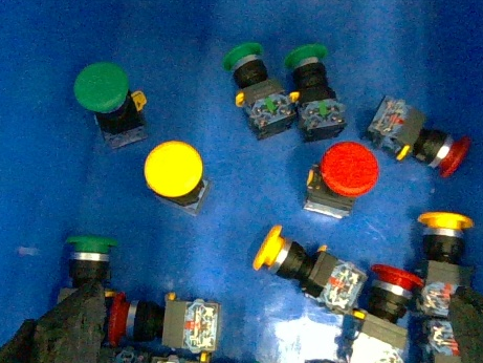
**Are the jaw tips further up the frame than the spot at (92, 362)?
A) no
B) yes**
B

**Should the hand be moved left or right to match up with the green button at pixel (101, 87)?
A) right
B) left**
B

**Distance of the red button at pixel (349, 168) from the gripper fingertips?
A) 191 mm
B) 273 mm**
A

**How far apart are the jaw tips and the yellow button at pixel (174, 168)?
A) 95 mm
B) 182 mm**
B

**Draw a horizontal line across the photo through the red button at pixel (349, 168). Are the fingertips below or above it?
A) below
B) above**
A

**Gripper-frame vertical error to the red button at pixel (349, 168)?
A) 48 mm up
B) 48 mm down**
B

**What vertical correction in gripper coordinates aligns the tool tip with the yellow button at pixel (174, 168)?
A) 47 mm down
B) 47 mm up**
A

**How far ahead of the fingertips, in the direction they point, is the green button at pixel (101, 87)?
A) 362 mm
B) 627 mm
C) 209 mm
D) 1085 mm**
C

